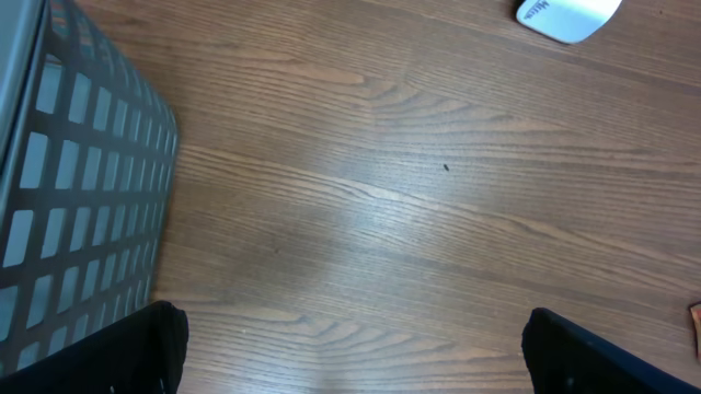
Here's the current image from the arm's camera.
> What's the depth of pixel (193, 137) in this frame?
39.1 centimeters or so.
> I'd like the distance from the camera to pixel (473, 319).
It's 42.0 centimeters away.
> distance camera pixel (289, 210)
Estimated at 40.0 centimeters.
